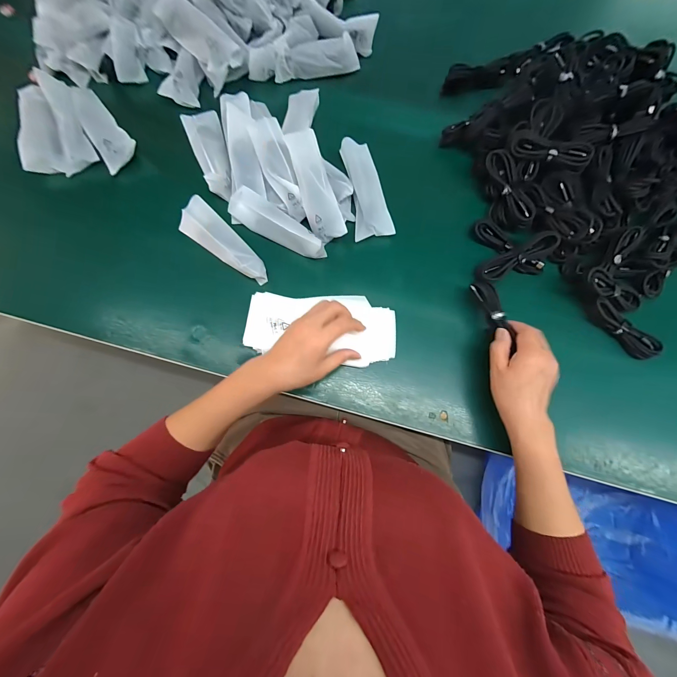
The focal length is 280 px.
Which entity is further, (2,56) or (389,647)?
(2,56)

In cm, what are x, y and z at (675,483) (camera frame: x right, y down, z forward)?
(44.9, 19.3, 37.9)

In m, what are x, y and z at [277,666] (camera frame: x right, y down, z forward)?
(-0.031, 0.167, 0.145)

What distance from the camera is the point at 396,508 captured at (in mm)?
230

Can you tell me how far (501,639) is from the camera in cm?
17.1

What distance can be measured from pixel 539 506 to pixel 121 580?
1.268 ft

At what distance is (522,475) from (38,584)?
0.449 m

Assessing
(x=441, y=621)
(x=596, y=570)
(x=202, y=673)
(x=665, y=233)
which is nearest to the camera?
(x=202, y=673)

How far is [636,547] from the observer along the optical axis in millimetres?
1033

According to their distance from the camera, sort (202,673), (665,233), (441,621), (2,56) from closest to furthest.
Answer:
(202,673)
(441,621)
(665,233)
(2,56)

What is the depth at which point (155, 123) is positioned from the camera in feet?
1.766

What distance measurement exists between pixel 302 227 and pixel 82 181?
0.379 m

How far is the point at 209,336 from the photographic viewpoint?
1.339 ft

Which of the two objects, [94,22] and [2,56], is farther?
[2,56]

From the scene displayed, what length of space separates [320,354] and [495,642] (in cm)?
25.4

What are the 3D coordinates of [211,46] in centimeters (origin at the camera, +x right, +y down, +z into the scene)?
(-19.7, -45.4, 44.2)

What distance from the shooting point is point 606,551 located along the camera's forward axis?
3.426 ft

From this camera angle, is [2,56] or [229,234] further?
[2,56]

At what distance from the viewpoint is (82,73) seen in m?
0.487

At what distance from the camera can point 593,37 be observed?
1.594 feet

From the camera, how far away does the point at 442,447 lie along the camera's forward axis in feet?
1.661

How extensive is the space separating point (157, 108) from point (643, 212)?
2.704 ft

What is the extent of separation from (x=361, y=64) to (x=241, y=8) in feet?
0.709
